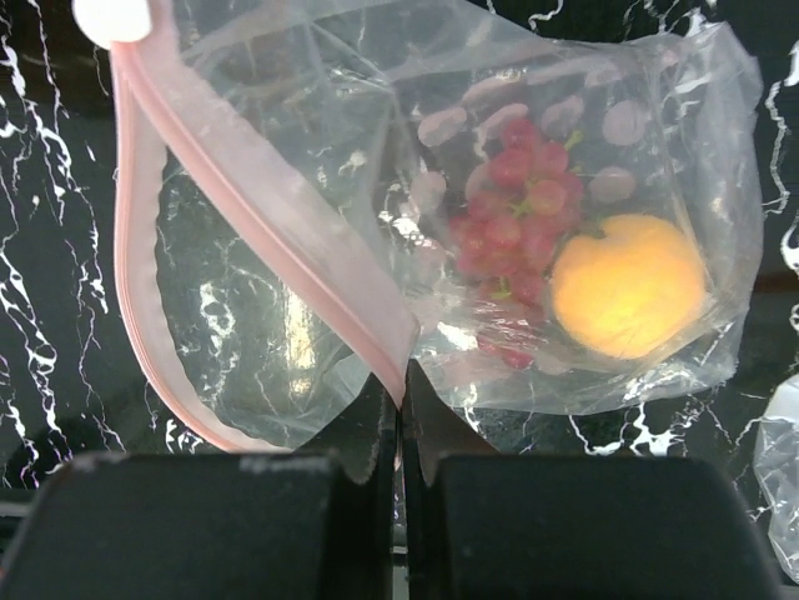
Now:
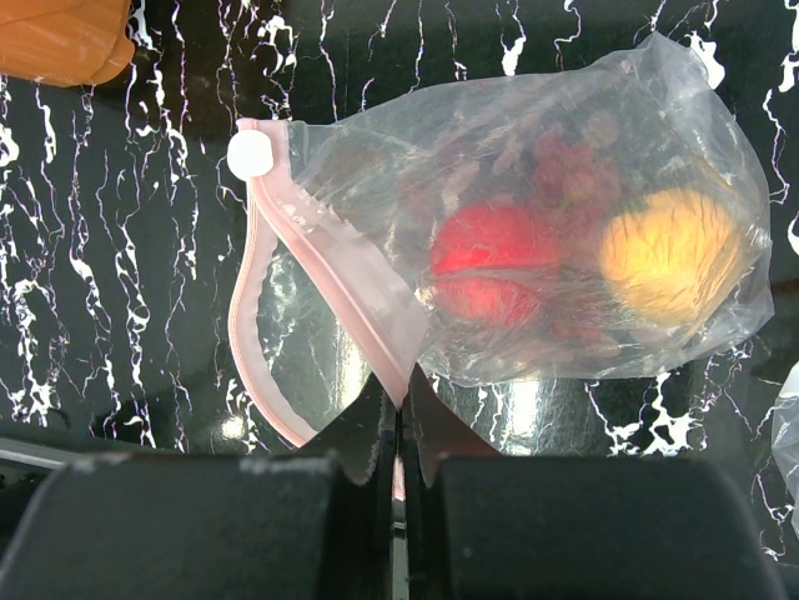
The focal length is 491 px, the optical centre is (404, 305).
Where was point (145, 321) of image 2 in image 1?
[52, 362]
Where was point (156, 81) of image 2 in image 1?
[10, 63]
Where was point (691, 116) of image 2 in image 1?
[688, 115]
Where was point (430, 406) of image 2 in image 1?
on the gripper
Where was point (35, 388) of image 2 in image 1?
out of view
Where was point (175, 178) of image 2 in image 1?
[60, 191]
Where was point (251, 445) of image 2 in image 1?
hidden
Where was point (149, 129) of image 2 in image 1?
[12, 128]
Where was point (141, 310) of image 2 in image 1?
[45, 349]
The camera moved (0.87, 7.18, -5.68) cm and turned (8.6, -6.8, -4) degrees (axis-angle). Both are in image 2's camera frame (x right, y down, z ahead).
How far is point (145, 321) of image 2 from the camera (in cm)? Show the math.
In image 1: (52, 362)
Lens distortion: small
Without the rotation = (52, 362) rotated by (-8.6, 6.8, 4) degrees = (121, 410)
Disparity in y = 410 - 321 = 89 px
Pixels from centre = 410 - 305 = 105 px
Depth = (focal length * move down - pixels from centre * move ahead) / disparity = (491 * 7.18 - 105 * (-5.68)) / 89 = (3525.38 - (-596.4)) / 89 = 4121.78 / 89 = 46.3 cm
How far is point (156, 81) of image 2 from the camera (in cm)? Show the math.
In image 1: (10, 63)
Lens distortion: small
Without the rotation = (10, 63) rotated by (-8.6, 6.8, 4) degrees = (130, 142)
Disparity in y = 142 - 81 = 61 px
Pixels from centre = 142 - 305 = -163 px
Depth = (focal length * move down - pixels from centre * move ahead) / disparity = (491 * 7.18 - (-163) * (-5.68)) / 61 = (3525.38 - 925.84) / 61 = 2599.54 / 61 = 42.6 cm
